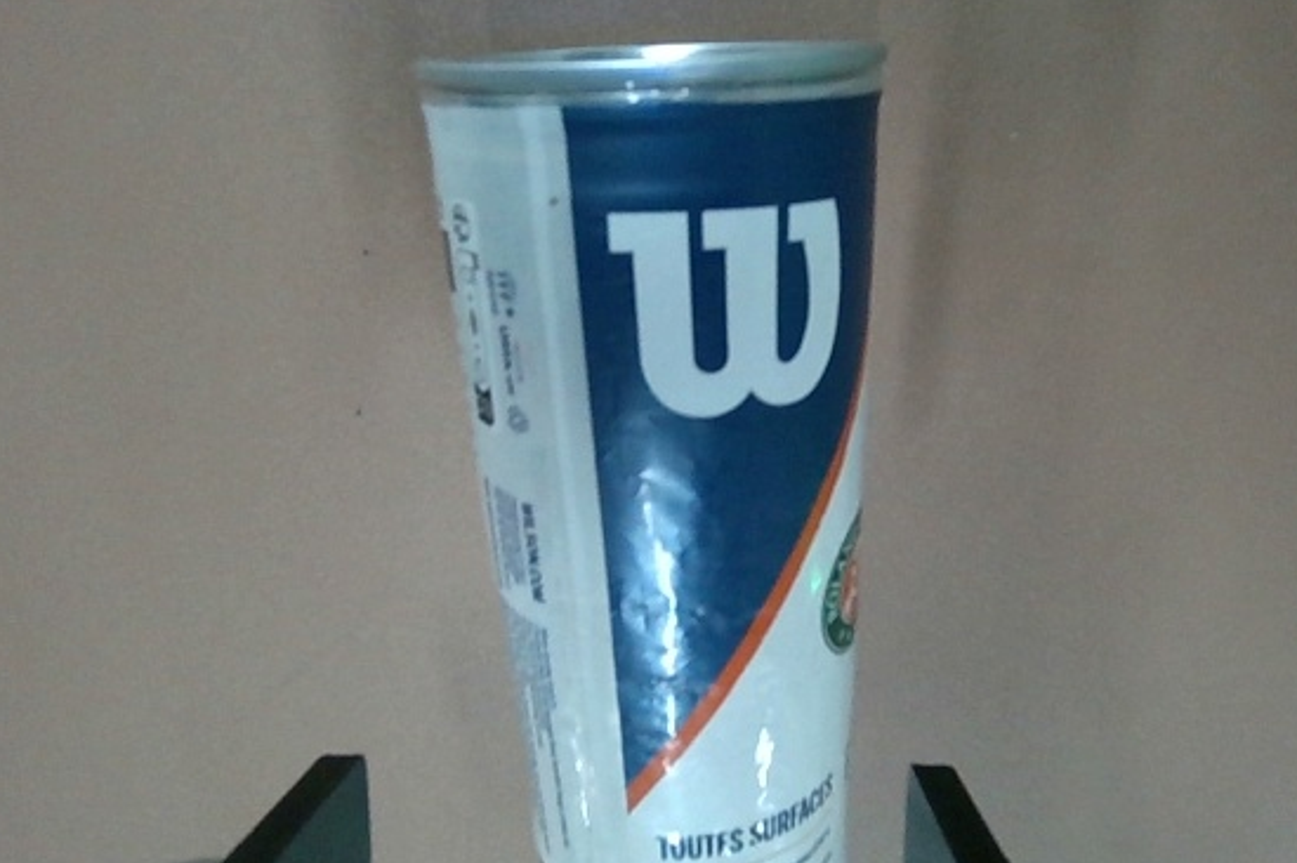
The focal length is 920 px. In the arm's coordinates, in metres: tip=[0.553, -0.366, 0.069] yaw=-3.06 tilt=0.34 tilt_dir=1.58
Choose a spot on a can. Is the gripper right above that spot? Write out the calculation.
Can: pixel (675, 529)
Spot straight below the gripper: (641, 787)
Offset right in the picture ≈ 0.008 m
Offset up in the picture ≈ 0.056 m
Picture right, in the arm's axes = (cos(yaw), sin(yaw)) = (cos(-3.06), sin(-3.06)) = (-0.997, -0.082)
Picture up, in the arm's axes = (-sin(yaw), cos(yaw)) = (0.082, -0.997)
Move = offset right × picture right + offset up × picture up = 0.008 × (-0.997, -0.082) + 0.056 × (0.082, -0.997) = (-0.003, -0.056) m
Target = tip + move = (0.553, -0.366) + (-0.003, -0.056) = (0.550, -0.422) m
Length of the move = √((-0.003)² + (-0.056)²) = 0.056 m
Lined up (within 0.02 m)? 0.056 ≥ 0.02, so no
